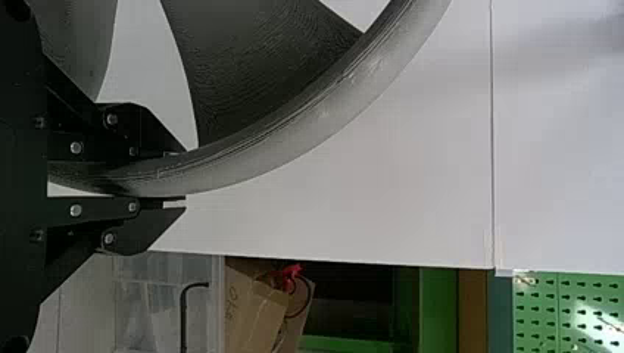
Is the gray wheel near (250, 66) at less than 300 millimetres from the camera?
Yes.
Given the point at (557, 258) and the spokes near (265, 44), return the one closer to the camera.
The spokes near (265, 44).
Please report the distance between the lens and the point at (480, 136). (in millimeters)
Around 387 millimetres.
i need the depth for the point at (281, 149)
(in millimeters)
Around 109 millimetres.
